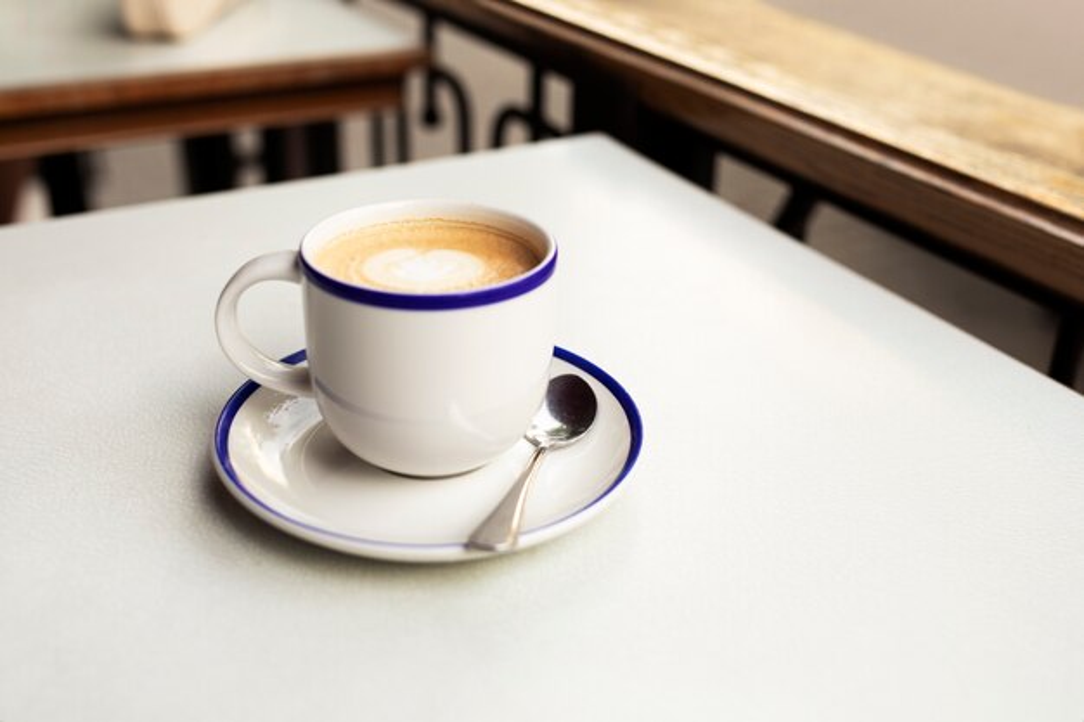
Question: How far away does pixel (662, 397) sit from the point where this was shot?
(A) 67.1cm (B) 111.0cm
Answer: (A) 67.1cm

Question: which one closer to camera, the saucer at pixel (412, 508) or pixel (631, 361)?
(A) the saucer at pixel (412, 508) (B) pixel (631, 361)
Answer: (A) the saucer at pixel (412, 508)

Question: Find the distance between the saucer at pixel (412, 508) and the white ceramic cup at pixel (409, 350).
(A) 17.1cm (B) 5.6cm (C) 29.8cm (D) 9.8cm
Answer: (B) 5.6cm

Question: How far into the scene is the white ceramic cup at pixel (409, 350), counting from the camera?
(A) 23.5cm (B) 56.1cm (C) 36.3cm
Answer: (B) 56.1cm

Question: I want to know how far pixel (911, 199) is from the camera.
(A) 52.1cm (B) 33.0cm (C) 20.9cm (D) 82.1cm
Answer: (D) 82.1cm

